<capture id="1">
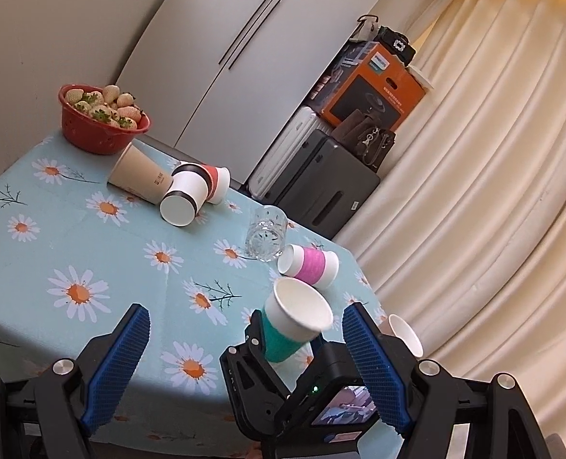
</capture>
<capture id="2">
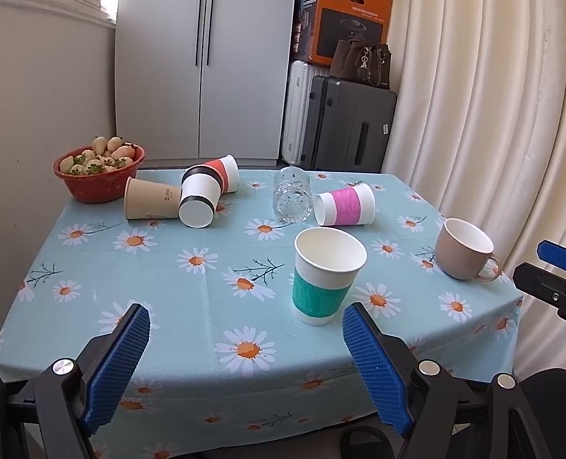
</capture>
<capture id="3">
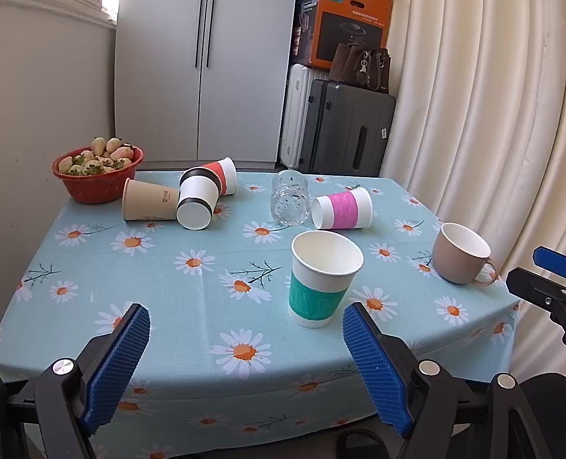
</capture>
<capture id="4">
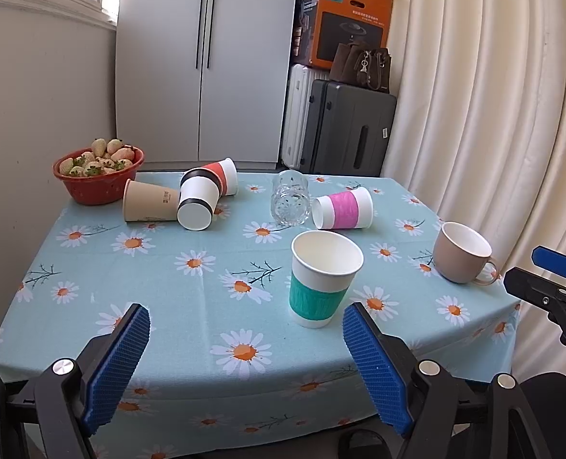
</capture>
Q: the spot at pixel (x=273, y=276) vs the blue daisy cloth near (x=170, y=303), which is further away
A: The spot at pixel (x=273, y=276)
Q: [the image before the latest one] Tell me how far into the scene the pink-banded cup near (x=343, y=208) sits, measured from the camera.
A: Approximately 488 mm
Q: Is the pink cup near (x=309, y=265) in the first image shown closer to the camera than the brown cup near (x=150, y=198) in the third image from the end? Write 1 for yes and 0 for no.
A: 0
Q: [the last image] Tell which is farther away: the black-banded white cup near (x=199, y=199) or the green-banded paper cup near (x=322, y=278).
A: The black-banded white cup
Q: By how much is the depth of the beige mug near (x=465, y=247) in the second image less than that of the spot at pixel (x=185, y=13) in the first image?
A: 843 mm
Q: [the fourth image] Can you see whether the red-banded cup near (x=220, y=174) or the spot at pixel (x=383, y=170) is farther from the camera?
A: The spot at pixel (x=383, y=170)
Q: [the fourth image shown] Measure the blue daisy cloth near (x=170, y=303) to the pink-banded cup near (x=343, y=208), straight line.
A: Approximately 309 mm
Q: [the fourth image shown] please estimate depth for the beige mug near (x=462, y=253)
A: Approximately 395 mm
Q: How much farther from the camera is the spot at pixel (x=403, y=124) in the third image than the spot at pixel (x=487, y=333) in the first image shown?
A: 523 mm
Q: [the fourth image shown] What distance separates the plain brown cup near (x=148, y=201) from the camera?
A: Approximately 423 mm
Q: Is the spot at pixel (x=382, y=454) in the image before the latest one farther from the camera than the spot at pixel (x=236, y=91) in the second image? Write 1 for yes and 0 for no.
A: 0
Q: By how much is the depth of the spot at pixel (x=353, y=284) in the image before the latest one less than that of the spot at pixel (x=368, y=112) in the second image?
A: 923 mm
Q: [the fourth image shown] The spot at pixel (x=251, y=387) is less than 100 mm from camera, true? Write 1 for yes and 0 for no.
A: 0
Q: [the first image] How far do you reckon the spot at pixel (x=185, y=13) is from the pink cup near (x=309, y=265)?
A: Approximately 1537 mm
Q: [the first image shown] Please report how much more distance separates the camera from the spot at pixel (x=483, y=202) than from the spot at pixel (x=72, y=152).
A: Approximately 621 mm
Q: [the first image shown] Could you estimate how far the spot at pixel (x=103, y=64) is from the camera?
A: Approximately 1048 mm
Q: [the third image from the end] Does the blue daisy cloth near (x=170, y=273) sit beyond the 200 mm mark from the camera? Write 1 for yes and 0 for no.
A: 1
